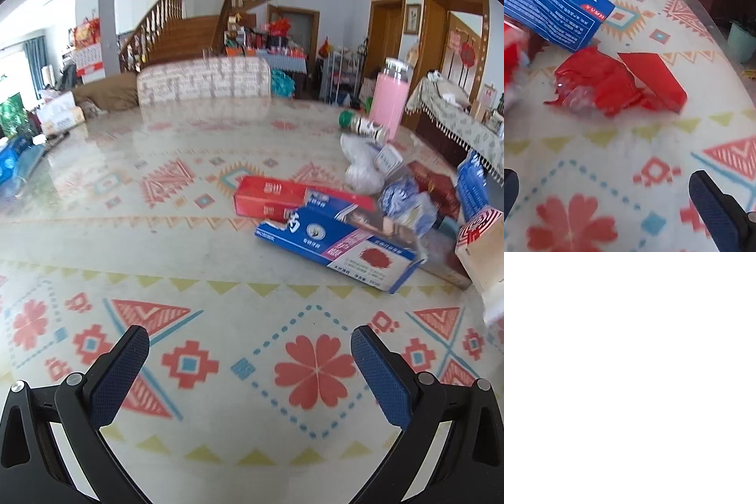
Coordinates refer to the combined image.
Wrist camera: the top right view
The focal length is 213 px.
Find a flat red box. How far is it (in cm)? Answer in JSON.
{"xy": [656, 79], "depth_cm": 14.4}
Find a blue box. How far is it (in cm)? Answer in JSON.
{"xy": [552, 3], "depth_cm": 15.2}
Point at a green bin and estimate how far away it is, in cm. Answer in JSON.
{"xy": [744, 38], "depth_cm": 102.0}
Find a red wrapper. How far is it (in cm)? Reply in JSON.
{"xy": [597, 84], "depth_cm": 13.8}
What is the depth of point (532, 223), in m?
0.11
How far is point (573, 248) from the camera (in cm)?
10.0
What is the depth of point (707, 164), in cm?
12.2
